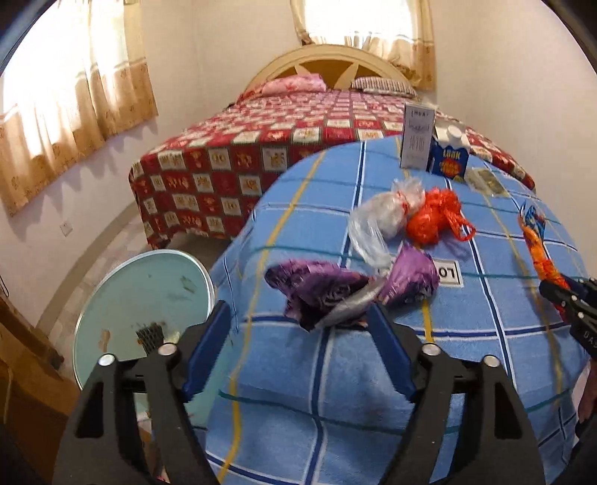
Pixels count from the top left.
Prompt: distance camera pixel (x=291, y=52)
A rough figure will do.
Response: 182 cm.

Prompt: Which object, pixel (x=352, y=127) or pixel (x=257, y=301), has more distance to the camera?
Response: Pixel (x=352, y=127).

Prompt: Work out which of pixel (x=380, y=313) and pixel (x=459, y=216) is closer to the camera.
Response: Pixel (x=380, y=313).

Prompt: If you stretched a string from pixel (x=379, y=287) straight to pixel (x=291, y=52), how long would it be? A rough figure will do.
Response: 268 cm.

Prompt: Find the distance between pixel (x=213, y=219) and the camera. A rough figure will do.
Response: 90 cm.

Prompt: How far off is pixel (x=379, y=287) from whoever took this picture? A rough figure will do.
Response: 15 cm.

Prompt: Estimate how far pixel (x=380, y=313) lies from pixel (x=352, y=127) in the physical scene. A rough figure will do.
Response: 69 cm.

